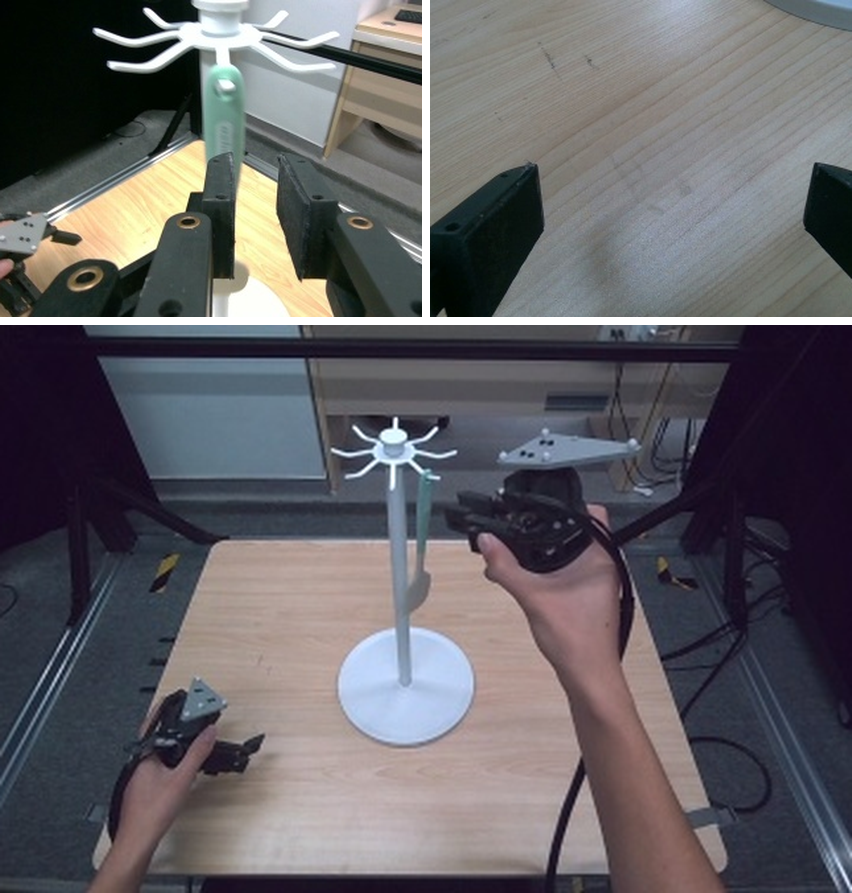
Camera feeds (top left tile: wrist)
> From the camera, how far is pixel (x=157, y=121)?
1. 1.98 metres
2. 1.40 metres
1.
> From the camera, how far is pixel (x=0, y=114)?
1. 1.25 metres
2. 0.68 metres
1.
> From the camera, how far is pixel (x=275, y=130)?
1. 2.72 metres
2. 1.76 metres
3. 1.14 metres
2.
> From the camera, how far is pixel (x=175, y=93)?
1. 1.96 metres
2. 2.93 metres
1.
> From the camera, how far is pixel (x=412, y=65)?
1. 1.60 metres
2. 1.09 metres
2.
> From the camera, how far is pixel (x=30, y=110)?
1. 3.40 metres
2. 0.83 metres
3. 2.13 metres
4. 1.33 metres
4.
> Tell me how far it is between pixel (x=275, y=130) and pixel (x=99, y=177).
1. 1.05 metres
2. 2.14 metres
1.
